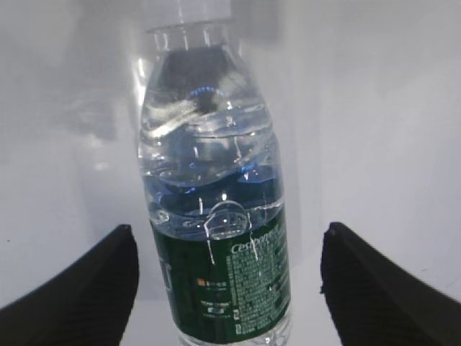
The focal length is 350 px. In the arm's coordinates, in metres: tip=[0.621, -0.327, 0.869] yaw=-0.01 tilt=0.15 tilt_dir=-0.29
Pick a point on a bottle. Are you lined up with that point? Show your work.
Bottle: at (210, 161)
Where the gripper would land: (222, 209)
Gap right in the picture ~ -0.003 m
Gap up in the picture ~ 0.017 m
Picture right, in the arm's axes = (cos(yaw), sin(yaw)) = (cos(-0.01), sin(-0.01)) = (1.000, -0.010)
Picture up, in the arm's axes = (-sin(yaw), cos(yaw)) = (0.010, 1.000)
Move = gap right * picture right + gap up * picture up = -0.003 * (1.000, -0.010) + 0.017 * (0.010, 1.000) = (-0.003, 0.017) m
New position = tip + move = (0.621, -0.327) + (-0.003, 0.017) = (0.618, -0.310) m
Length of the move = sqrt((-0.003)**2 + 0.017**2) = 0.017 m
Lined up (within 0.02 m)? 0.017 < 0.02, so yes
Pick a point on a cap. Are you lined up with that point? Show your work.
Cap: at (162, 14)
Where the gripper would land: (222, 209)
Gap right in the picture ~ -0.017 m
Gap up in the picture ~ 0.063 m
Picture right, in the arm's axes = (cos(yaw), sin(yaw)) = (cos(-0.01), sin(-0.01)) = (1.000, -0.010)
Picture up, in the arm's axes = (-sin(yaw), cos(yaw)) = (0.010, 1.000)
Move = gap right * picture right + gap up * picture up = -0.017 * (1.000, -0.010) + 0.063 * (0.010, 1.000) = (-0.016, 0.063) m
New position = tip + move = (0.621, -0.327) + (-0.016, 0.063) = (0.605, -0.264) m
Length of the move = sqrt((-0.016)**2 + 0.063**2) = 0.065 m
Lined up (within 0.02 m)? 0.065 >= 0.02, so no
